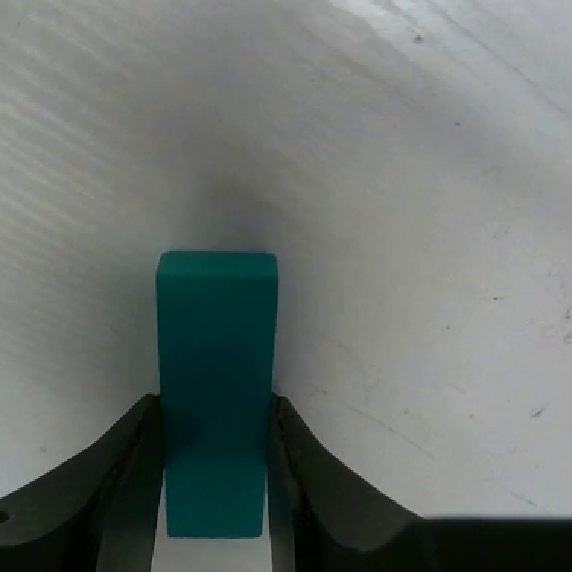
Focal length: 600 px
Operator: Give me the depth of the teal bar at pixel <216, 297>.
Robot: 120 mm
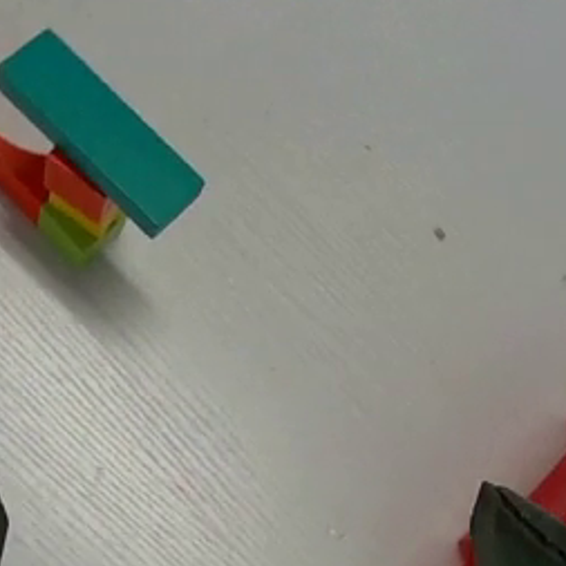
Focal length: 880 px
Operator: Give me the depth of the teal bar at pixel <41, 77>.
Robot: 292 mm
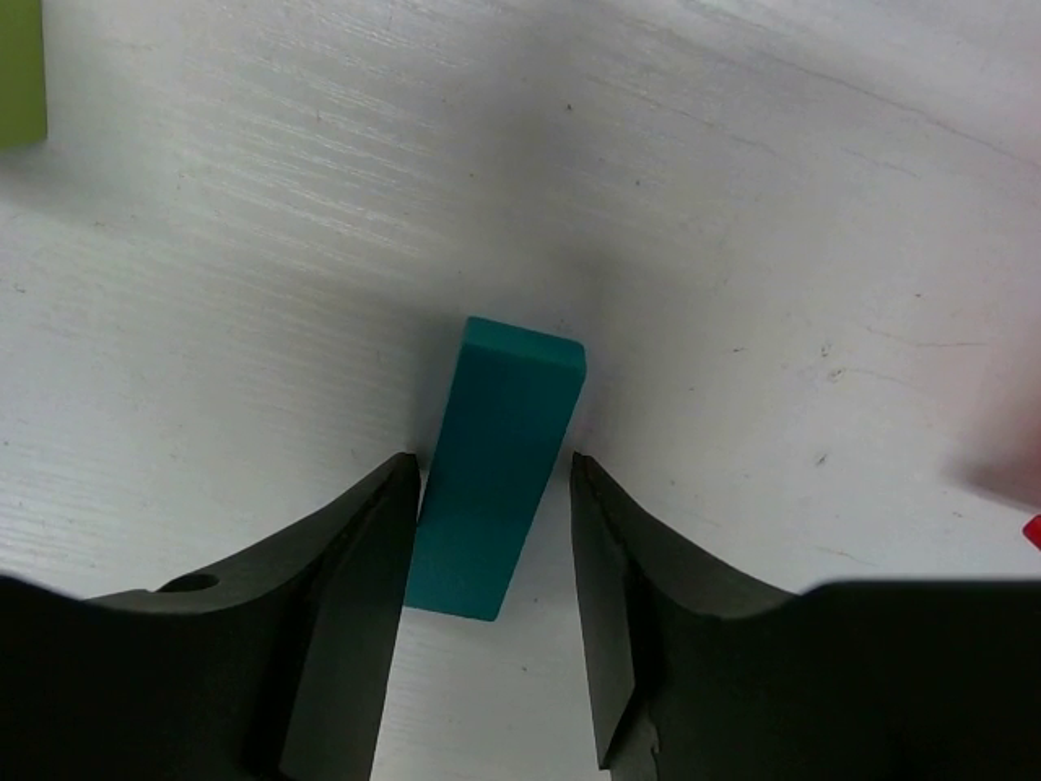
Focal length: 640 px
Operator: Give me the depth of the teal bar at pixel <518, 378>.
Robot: 127 mm
